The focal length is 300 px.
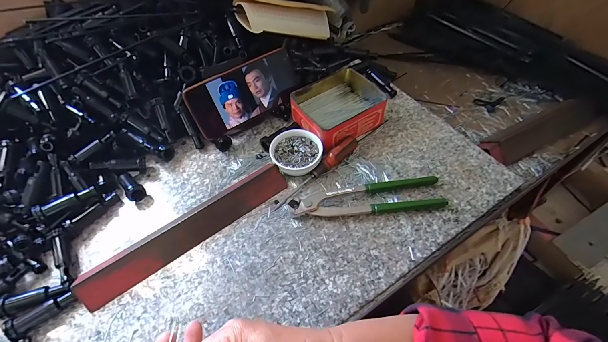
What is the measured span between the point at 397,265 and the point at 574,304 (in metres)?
0.940

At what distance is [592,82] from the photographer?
50.1 centimetres

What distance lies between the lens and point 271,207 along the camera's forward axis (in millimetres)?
394

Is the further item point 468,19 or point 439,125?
point 468,19

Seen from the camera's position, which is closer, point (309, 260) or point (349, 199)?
point (309, 260)

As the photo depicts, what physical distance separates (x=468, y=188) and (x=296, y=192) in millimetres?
230

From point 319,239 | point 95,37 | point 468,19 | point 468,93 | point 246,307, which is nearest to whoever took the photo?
point 246,307

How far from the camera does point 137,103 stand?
1.485ft

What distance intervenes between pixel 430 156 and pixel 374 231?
151mm

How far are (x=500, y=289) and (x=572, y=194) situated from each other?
31.66 inches

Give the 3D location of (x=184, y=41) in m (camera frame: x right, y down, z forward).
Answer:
(-0.190, -0.205, 0.474)

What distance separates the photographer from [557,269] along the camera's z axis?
1.024 meters

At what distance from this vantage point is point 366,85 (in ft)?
1.568

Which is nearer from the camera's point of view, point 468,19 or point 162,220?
point 162,220

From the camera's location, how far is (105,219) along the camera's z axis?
395 millimetres

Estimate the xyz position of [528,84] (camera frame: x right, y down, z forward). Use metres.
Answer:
(0.419, -0.162, 0.560)

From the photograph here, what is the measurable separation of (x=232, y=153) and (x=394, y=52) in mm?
431

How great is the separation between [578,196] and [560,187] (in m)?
0.065

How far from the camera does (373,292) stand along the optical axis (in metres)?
0.326

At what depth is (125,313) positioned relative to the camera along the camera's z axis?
323mm

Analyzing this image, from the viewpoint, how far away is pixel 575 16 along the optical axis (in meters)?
0.593

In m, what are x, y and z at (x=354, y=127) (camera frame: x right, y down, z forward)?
(0.074, -0.064, 0.439)

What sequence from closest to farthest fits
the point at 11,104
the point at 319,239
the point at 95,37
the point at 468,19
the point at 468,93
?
the point at 319,239 < the point at 11,104 < the point at 95,37 < the point at 468,93 < the point at 468,19
